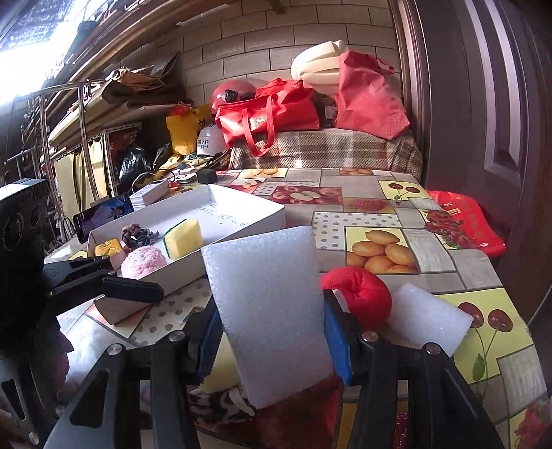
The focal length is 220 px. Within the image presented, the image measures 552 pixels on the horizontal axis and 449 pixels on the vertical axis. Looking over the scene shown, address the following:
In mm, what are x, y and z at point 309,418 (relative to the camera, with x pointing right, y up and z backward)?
(25, -135, -111)

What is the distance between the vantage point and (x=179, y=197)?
1.518 ft

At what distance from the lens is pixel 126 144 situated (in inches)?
41.34

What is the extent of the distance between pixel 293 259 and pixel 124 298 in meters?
0.140

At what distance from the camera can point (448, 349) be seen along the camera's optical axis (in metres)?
0.122

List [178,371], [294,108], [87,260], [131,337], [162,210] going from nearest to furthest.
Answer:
[178,371], [87,260], [131,337], [162,210], [294,108]

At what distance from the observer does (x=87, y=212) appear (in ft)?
1.253

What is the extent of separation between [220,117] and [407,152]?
729 millimetres

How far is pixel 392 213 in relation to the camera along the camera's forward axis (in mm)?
382

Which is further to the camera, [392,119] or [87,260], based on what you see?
[392,119]

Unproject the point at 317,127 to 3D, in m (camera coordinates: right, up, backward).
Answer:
(0.156, 0.367, -0.781)

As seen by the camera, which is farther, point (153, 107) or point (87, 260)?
point (153, 107)

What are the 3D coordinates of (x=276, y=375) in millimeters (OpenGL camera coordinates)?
(1, -75, -92)

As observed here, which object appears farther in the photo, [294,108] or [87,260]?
[294,108]

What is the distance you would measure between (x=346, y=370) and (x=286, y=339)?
4.0cm

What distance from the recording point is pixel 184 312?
0.215 m

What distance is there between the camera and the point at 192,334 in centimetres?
7.5

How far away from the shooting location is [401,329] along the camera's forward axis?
162 mm

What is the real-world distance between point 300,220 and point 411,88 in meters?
0.800

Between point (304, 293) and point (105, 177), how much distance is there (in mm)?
1341

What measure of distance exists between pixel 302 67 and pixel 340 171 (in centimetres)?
48.1

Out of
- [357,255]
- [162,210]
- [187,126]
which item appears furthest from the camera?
[187,126]

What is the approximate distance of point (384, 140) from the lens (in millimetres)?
645
